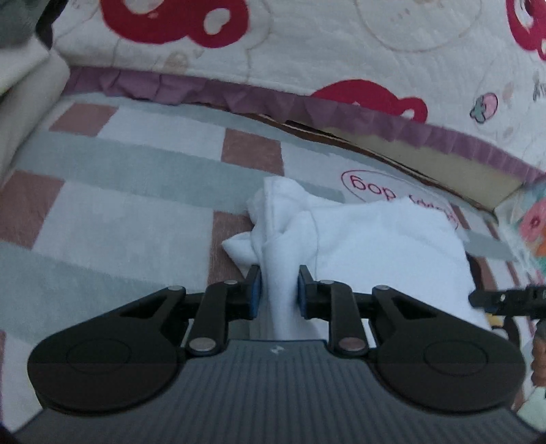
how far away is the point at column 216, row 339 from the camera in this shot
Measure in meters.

Estimated at 0.063 meters.

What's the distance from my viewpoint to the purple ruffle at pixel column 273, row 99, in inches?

Roughly 12.6 inches.

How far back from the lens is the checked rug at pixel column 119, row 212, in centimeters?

It's 16.6 centimeters away.

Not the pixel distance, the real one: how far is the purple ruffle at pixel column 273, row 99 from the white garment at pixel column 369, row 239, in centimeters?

About 22.8 centimeters.

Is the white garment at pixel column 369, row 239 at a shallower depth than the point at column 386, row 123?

yes

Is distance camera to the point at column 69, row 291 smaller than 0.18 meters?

yes

